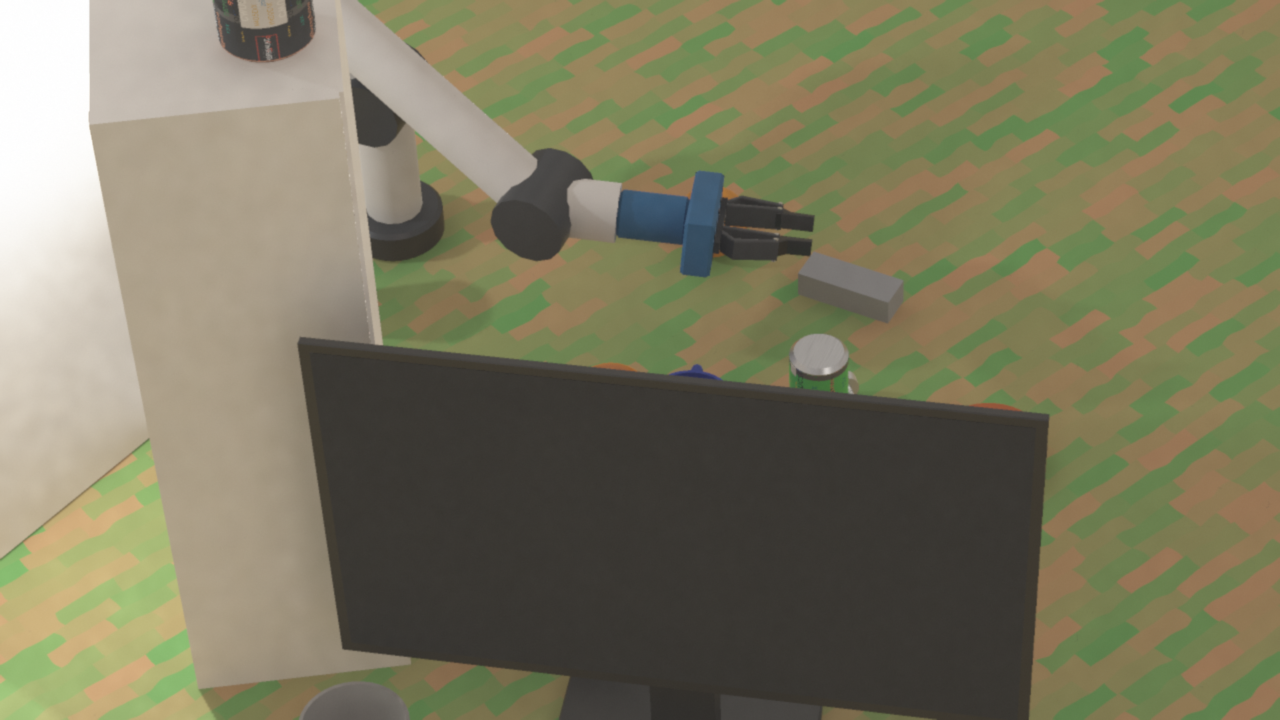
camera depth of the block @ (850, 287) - 10.5 ft
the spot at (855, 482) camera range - 8.4 ft
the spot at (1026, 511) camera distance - 8.4 ft
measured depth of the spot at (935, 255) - 10.8 ft
